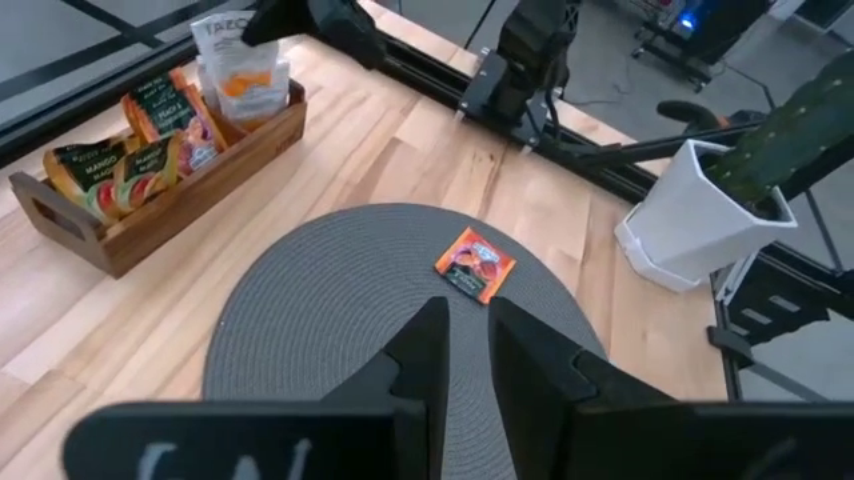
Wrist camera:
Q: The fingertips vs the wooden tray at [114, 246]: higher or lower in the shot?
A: The fingertips are lower in the shot.
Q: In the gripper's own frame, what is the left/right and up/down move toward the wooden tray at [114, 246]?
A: Move 9.6 inches to the left and 2.1 inches down.
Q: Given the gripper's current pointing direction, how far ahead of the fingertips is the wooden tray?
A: About 7.8 inches.
